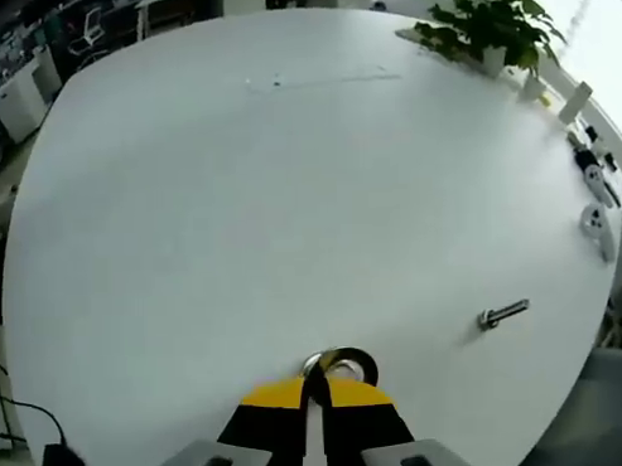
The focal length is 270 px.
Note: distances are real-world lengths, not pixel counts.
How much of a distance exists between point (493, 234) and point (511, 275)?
52 mm

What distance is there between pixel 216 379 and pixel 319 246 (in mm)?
140

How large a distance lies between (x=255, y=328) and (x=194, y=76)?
433 millimetres

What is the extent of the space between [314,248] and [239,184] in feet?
0.335

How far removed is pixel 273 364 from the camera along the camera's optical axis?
17.9 cm

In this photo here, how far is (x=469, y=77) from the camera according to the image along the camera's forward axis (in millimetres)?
531

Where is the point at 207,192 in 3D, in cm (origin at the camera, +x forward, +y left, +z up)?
(25.2, 10.3, 4.3)

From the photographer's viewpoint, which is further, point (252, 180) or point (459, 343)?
point (252, 180)

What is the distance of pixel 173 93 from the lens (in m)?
0.349

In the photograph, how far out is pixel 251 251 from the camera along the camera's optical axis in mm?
224

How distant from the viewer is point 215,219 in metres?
0.236

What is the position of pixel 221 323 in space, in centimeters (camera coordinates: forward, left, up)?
(19.1, 7.0, -6.9)

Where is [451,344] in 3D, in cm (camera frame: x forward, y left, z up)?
(19.6, -12.4, -9.5)

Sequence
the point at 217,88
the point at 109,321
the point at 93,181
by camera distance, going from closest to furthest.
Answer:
the point at 109,321 → the point at 93,181 → the point at 217,88

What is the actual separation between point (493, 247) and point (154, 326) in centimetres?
35.0

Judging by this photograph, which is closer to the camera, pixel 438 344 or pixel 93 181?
pixel 438 344

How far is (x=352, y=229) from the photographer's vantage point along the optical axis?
243 mm

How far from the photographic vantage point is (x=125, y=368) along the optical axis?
16.0cm

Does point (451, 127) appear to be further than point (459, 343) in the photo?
Yes

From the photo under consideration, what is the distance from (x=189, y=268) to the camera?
21.0 centimetres

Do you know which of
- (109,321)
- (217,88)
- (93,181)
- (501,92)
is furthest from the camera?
(501,92)

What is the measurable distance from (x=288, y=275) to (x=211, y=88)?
1.078ft

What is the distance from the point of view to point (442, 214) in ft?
0.872
